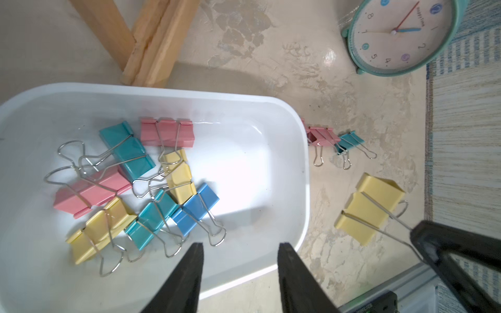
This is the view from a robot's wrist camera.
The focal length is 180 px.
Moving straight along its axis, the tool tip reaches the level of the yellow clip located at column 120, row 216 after two inches.
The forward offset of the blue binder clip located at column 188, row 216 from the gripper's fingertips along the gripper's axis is three inches.
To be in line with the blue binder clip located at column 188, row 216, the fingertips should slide two inches left.
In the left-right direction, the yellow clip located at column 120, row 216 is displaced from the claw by four inches left.
